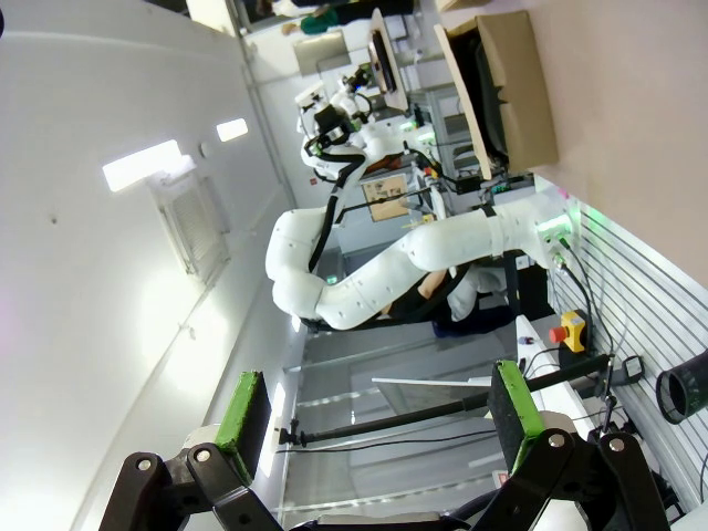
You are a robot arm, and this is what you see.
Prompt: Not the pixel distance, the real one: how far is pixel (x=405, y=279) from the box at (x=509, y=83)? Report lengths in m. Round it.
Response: 0.49 m

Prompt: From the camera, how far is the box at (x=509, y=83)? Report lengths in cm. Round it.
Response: 50 cm

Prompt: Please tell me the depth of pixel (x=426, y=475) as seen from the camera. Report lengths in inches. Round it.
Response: 124 in

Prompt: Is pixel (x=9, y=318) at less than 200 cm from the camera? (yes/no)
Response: Yes

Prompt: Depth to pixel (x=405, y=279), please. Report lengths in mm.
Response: 884 mm

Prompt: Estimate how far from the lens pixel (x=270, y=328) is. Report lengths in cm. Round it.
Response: 396 cm

